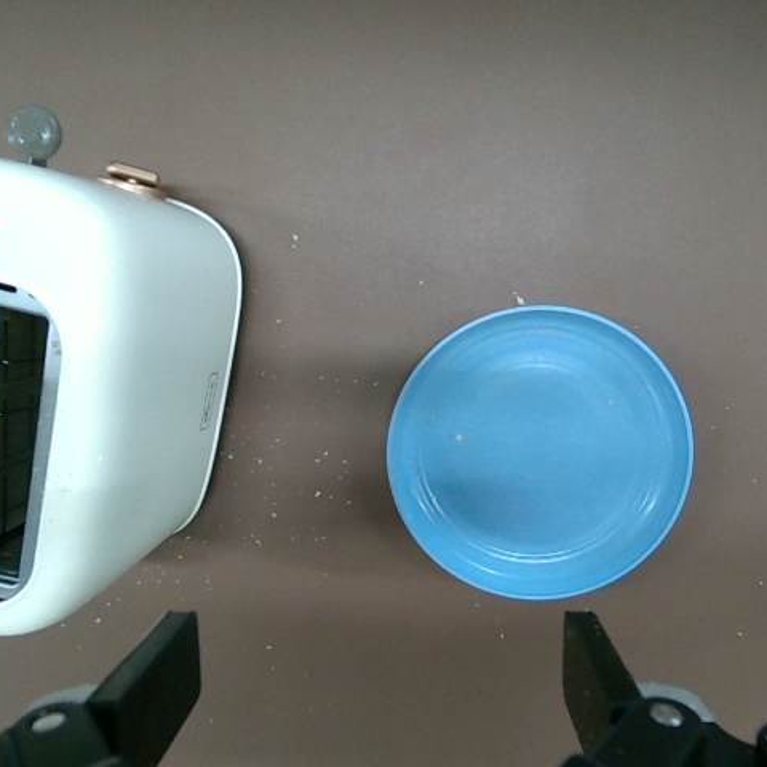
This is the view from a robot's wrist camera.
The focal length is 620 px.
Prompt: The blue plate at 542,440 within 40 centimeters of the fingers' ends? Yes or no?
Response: yes

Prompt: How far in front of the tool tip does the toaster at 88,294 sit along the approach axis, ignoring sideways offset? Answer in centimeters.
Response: About 11.0 centimeters along the axis.

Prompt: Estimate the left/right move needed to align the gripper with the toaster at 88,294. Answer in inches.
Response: That's 5.3 inches left.

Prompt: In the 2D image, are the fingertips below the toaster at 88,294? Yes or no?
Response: Yes.

